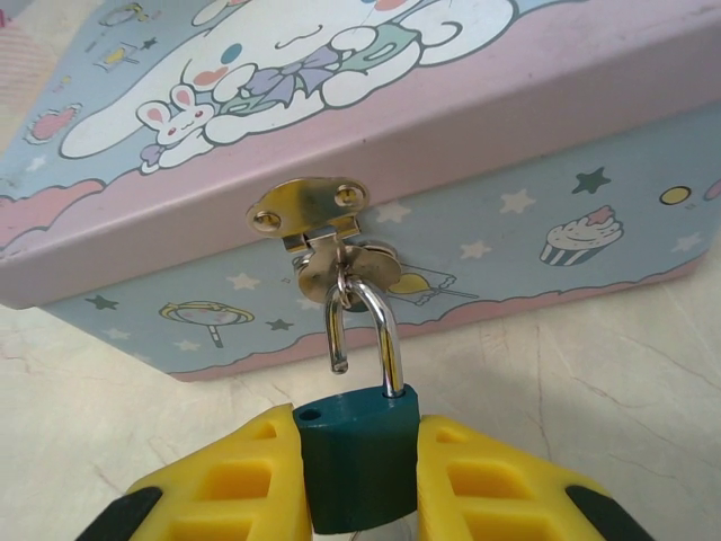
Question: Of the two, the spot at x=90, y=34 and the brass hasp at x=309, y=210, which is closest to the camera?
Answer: brass hasp at x=309, y=210

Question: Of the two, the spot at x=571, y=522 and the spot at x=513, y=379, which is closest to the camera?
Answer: spot at x=571, y=522

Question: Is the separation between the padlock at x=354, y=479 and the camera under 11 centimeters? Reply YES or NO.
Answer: YES

